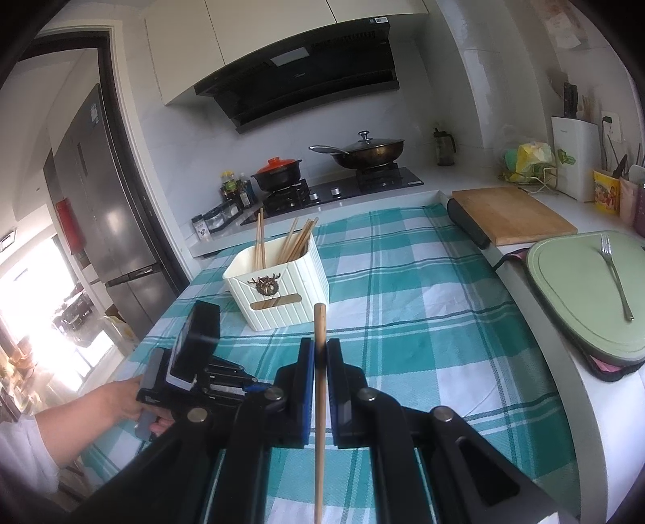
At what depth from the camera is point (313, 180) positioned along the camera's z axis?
1.301 metres

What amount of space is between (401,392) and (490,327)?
6.54 inches

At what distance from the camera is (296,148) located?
1.218 meters

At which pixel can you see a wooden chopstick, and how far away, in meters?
(321, 323), 0.134 meters

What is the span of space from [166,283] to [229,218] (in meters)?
0.455

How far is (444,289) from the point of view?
393 mm

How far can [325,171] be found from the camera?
1265 millimetres

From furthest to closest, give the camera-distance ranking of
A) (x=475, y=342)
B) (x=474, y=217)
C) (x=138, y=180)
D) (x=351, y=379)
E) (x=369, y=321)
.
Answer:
(x=138, y=180) → (x=474, y=217) → (x=369, y=321) → (x=475, y=342) → (x=351, y=379)

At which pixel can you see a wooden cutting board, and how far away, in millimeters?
(512, 214), 387 millimeters

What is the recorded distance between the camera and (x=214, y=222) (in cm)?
105.0

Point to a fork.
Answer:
(615, 278)

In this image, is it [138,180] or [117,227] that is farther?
[117,227]

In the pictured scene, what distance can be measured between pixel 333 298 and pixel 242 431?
1.377 feet

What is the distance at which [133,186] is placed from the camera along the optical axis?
0.780 metres

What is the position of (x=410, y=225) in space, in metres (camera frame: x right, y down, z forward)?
(0.259, -0.151, 0.655)

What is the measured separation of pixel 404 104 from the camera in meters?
0.981

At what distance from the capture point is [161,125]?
2.646ft

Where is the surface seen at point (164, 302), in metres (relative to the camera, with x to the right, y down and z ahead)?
(-0.833, 0.129, 1.148)

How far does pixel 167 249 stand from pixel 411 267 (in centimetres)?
96.0

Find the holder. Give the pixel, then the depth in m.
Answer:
(282, 278), 0.391 m

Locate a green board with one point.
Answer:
(564, 290)

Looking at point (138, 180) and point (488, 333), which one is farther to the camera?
point (138, 180)
